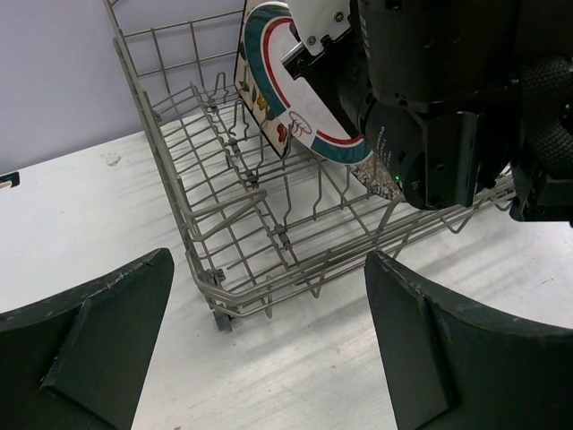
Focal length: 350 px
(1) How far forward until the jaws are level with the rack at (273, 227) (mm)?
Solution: 234 millimetres
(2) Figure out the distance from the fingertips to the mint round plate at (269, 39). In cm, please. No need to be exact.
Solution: 33 centimetres
